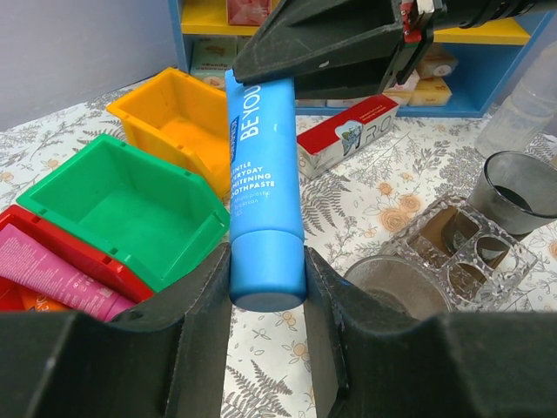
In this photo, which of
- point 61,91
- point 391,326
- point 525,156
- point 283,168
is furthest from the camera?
point 61,91

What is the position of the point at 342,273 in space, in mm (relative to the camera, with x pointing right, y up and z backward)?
(83, -71, -400)

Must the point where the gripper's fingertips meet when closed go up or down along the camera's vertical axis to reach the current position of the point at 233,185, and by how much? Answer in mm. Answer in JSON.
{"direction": "up", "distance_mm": 30}

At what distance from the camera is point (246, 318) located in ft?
1.186

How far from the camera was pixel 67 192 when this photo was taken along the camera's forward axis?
37.6 centimetres

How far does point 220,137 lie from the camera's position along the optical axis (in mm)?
515

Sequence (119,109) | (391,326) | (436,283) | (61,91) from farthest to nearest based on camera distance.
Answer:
(61,91)
(119,109)
(436,283)
(391,326)

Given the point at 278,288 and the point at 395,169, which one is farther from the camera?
the point at 395,169

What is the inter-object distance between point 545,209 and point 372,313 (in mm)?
358

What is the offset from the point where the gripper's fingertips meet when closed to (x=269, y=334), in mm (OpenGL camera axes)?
(-1, -109, -203)

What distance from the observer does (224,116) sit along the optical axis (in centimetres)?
48.1

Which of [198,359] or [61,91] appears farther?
[61,91]

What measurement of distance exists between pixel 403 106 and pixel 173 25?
38.0 centimetres

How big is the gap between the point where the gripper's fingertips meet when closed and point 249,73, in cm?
8.8

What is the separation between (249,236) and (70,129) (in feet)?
1.652

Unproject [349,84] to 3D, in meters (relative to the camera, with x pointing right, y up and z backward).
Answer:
(0.045, 0.073, -0.196)

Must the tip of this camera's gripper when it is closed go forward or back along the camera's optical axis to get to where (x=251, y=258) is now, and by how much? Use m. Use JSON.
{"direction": "back", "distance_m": 0.029}

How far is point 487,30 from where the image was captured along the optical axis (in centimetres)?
47.9

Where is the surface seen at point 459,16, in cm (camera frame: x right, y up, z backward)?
(9.8, 10.2, -17.6)

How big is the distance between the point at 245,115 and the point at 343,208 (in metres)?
0.316

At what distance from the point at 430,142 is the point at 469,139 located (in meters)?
0.071

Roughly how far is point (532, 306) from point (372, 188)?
23.2 centimetres

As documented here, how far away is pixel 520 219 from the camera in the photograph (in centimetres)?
30.7

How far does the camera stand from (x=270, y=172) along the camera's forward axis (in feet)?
0.463

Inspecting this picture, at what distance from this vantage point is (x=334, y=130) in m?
0.478

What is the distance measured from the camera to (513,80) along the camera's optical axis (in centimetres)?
61.6

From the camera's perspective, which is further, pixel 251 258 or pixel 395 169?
pixel 395 169
